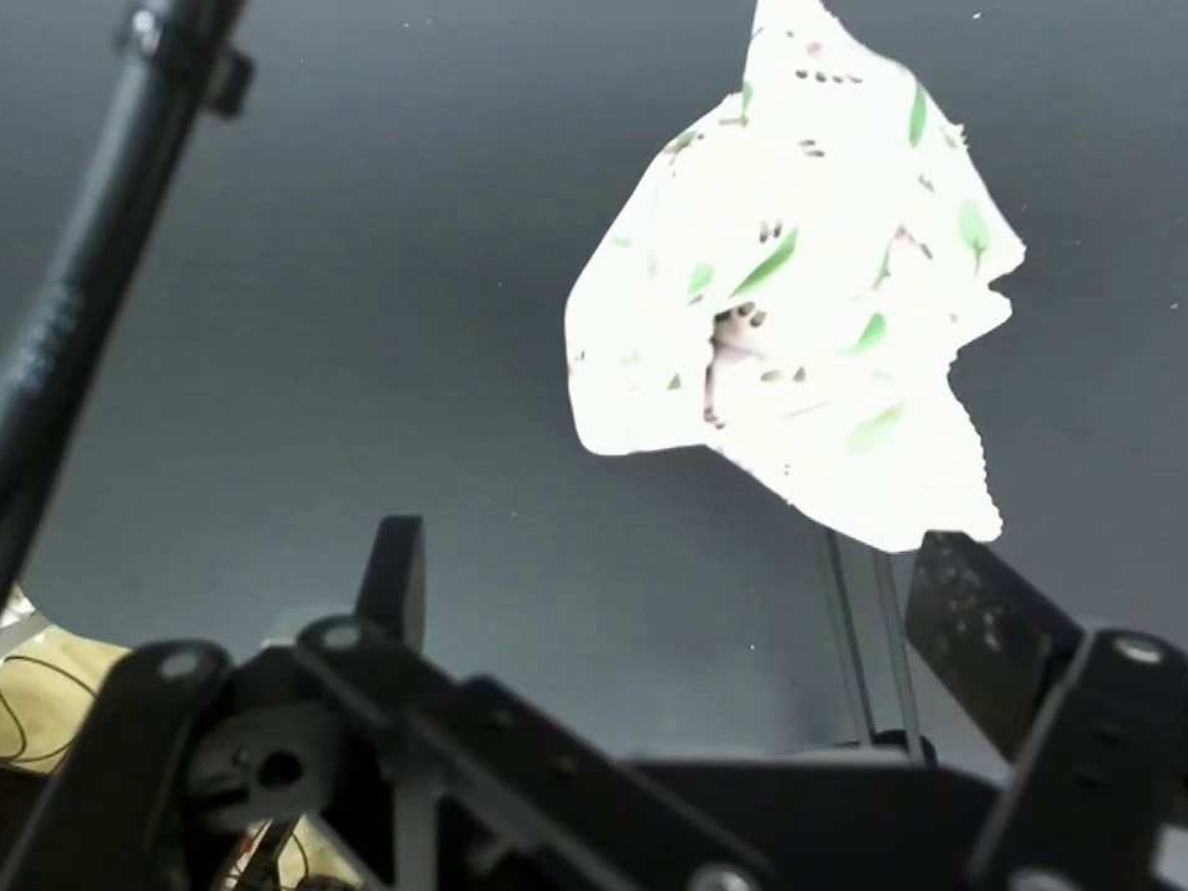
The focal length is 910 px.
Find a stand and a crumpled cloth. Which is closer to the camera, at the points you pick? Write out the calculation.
Stand: at (869, 657), depth ≈ 55.0 cm
Crumpled cloth: at (793, 286), depth ≈ 19.2 cm
Comparison: 19.2 < 55.0
Closer to the camera: crumpled cloth
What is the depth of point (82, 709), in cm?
233.5
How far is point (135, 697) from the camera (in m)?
0.10
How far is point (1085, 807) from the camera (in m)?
0.08
